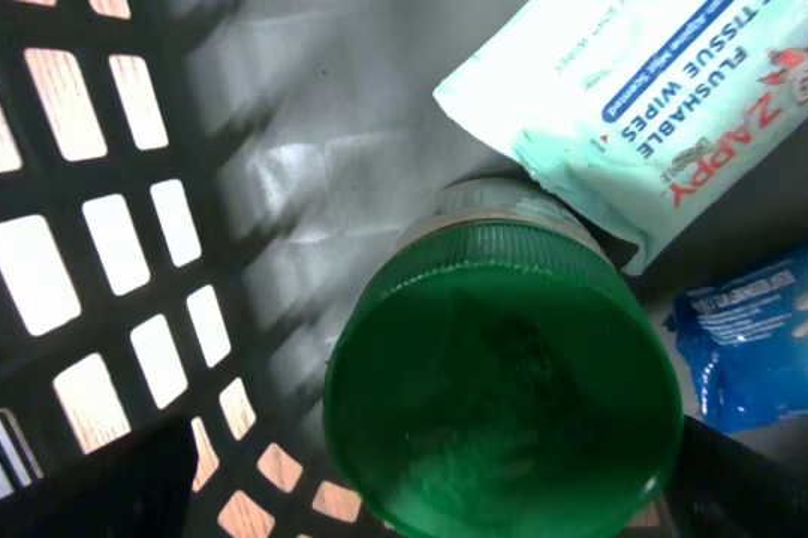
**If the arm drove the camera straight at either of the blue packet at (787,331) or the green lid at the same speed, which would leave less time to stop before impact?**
The green lid

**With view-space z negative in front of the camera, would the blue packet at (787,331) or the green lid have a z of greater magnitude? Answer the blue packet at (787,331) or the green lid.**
The blue packet

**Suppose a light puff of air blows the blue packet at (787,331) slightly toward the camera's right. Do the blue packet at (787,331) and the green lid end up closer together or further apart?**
Further apart

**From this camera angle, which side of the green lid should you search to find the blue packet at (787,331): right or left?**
Right

